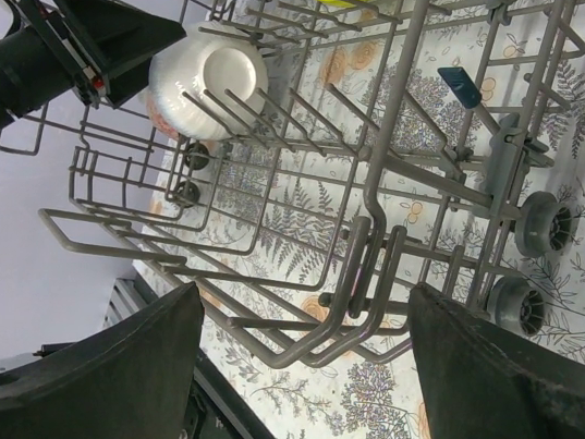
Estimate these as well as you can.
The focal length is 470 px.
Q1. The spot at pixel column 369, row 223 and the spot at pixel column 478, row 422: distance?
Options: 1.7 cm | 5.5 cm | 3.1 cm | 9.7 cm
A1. 9.7 cm

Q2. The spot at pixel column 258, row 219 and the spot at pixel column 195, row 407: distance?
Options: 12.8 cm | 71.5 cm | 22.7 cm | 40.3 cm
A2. 22.7 cm

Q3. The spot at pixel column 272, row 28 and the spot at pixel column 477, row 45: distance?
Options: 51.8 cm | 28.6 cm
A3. 28.6 cm

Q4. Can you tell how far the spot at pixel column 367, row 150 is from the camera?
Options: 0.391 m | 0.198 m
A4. 0.391 m

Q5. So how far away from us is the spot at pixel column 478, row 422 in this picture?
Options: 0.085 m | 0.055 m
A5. 0.085 m

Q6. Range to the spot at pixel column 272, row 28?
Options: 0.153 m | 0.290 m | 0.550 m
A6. 0.550 m

